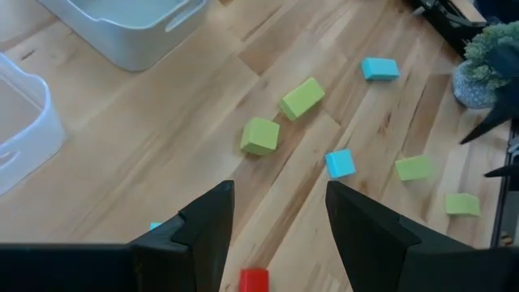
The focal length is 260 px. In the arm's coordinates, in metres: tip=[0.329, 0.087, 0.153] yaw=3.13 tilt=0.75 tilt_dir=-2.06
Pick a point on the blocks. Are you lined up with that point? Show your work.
Blocks: pixel (259, 135)
Where the gripper would land if lowered straight down: (205, 215)
Gap right in the picture ≈ 0.046 m
Gap up in the picture ≈ 0.079 m
Picture right, in the arm's axes = (cos(yaw), sin(yaw)) = (cos(3.13), sin(3.13)) = (-1.000, 0.012)
Picture up, in the arm's axes = (-sin(yaw), cos(yaw)) = (-0.012, -1.000)
Move = gap right × picture right + gap up × picture up = 0.046 × (-1.000, 0.012) + 0.079 × (-0.012, -1.000) = (-0.047, -0.078) m
Goal = tip + move = (0.329, 0.087) + (-0.047, -0.078) = (0.282, 0.009) m
Distance to move = √((-0.047)² + (-0.078)²) = 0.091 m
Lined up (within 0.02 m)? 0.091 ≥ 0.02, so no
